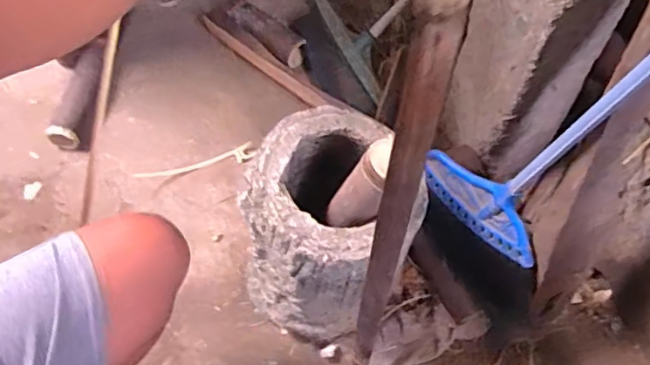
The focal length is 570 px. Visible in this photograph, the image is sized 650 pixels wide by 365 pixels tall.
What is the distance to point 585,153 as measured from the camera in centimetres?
70.0

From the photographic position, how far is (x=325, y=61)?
4.064 feet

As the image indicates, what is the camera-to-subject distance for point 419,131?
342 millimetres

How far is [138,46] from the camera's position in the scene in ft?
4.408

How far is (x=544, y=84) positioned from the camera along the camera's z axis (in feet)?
2.840

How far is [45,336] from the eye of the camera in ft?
1.852

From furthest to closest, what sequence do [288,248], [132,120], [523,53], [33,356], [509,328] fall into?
[132,120] → [509,328] → [523,53] → [288,248] → [33,356]

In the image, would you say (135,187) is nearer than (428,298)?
No

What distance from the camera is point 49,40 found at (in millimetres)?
309

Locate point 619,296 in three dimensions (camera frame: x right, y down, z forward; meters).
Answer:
(0.530, 0.205, 1.027)

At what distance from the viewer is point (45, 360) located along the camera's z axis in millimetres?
563

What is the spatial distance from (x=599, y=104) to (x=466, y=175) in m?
0.259

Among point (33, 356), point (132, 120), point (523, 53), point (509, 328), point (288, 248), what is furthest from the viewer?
point (132, 120)

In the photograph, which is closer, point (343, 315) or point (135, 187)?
point (343, 315)

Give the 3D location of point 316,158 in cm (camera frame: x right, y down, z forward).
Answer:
(-1.3, -3.4, 82.2)

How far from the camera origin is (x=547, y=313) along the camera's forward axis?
936 mm

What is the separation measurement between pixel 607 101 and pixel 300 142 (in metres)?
0.374

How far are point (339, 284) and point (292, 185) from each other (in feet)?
0.571

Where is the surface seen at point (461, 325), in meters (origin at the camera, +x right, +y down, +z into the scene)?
(0.233, 0.244, 0.979)

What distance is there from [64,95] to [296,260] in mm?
778

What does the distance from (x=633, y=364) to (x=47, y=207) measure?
1.106 metres

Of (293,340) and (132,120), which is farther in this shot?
(132,120)

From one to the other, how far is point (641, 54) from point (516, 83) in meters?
0.266
